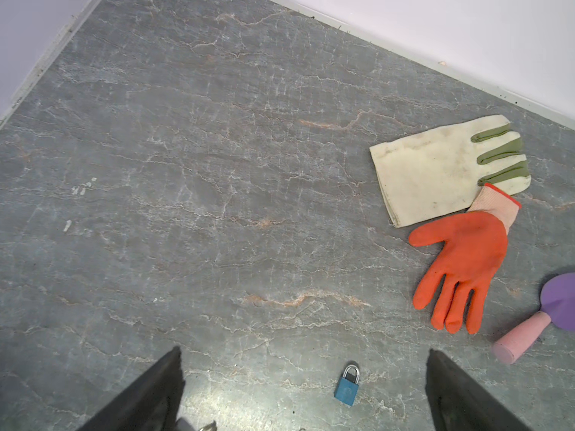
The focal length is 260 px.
Input: Facing the camera, which way do I nudge the padlock so it gets nearer the orange glove @ <473, 233>, my left or right?
(A) left (B) right
Output: A
Input: If the camera panned right, would the cream glove @ <435, 167>'s distance from the centre of the view grow?
(A) yes (B) no
Output: B
Input: A curtain is raised over the photo from its bottom edge. Which of the cream glove @ <435, 167> or the padlock gets covered first?
(A) the cream glove (B) the padlock
Output: B
Input: Does a rightward nudge carry the cream glove @ <435, 167> away from the centre or toward the centre of the image?
(A) away from the centre (B) toward the centre
Output: A
Input: If the padlock is nudged a bit to the right in the camera view, does the horizontal gap between it and the orange glove @ <473, 233> shrink?
(A) yes (B) no
Output: A
